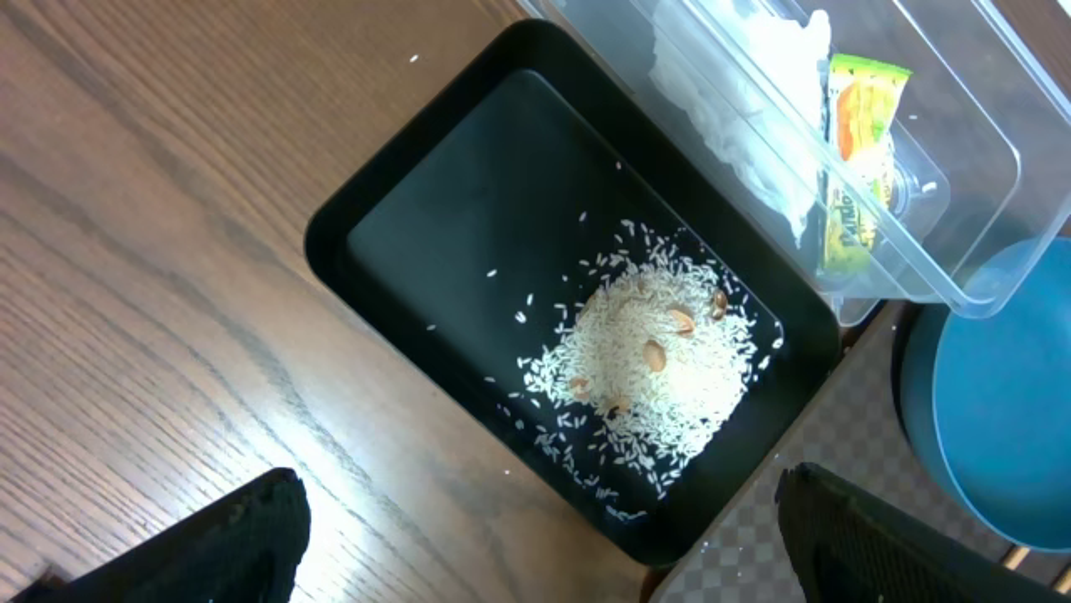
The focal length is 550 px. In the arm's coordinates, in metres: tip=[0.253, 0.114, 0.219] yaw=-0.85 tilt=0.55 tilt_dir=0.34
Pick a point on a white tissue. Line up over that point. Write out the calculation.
White tissue: at (748, 134)
Spot straight below the gripper: (450, 378)
Error right in the picture ≈ 0.163 m
Error up in the picture ≈ 0.142 m
Picture right, in the arm's axes = (cos(yaw), sin(yaw)) = (cos(-0.85), sin(-0.85)) = (0.660, -0.751)
Picture up, in the arm's axes = (-sin(yaw), cos(yaw)) = (0.751, 0.660)
Move = error right × picture right + error up × picture up = 0.163 × (0.660, -0.751) + 0.142 × (0.751, 0.660) = (0.214, -0.029) m
Goal = tip + move = (0.253, 0.114) + (0.214, -0.029) = (0.467, 0.085) m
Length of the move = √(0.214² + (-0.029)²) = 0.216 m
Already lined up (within 0.02 m)? 0.216 ≥ 0.02, so no
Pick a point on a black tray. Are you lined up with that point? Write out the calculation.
Black tray: at (529, 149)
Spot straight below the gripper: (450, 378)
Error right in the picture ≈ 0.044 m
Error up in the picture ≈ 0.138 m
Picture right, in the arm's axes = (cos(yaw), sin(yaw)) = (cos(-0.85), sin(-0.85)) = (0.660, -0.751)
Picture up, in the arm's axes = (-sin(yaw), cos(yaw)) = (0.751, 0.660)
Move = error right × picture right + error up × picture up = 0.044 × (0.660, -0.751) + 0.138 × (0.751, 0.660) = (0.133, 0.058) m
Goal = tip + move = (0.253, 0.114) + (0.133, 0.058) = (0.386, 0.172) m
Length of the move = √(0.133² + 0.058²) = 0.145 m
Lined up (within 0.02 m)? 0.145 ≥ 0.02, so no
